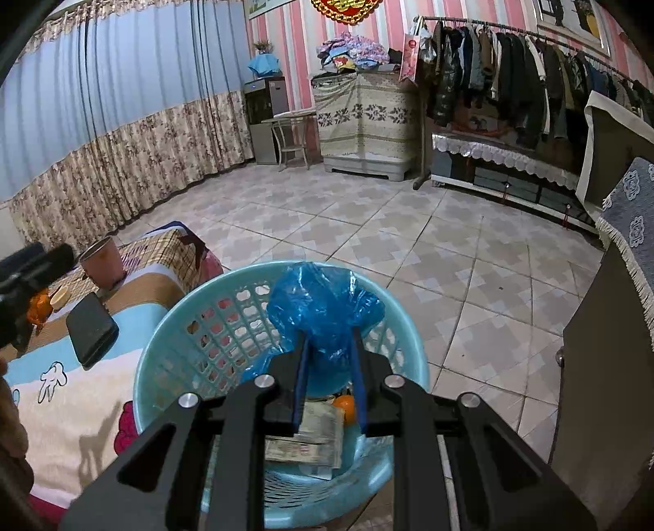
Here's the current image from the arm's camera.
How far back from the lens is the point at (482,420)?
The camera is 51 millimeters from the point at (482,420).
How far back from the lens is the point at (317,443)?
The camera is 246 millimeters from the point at (317,443).
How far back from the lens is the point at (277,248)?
The camera is 1232 millimeters from the point at (277,248).
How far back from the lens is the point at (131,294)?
The camera is 282 millimeters from the point at (131,294).
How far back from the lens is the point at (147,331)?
The camera is 233 millimeters from the point at (147,331).
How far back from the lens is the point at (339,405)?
The camera is 312 millimeters from the point at (339,405).
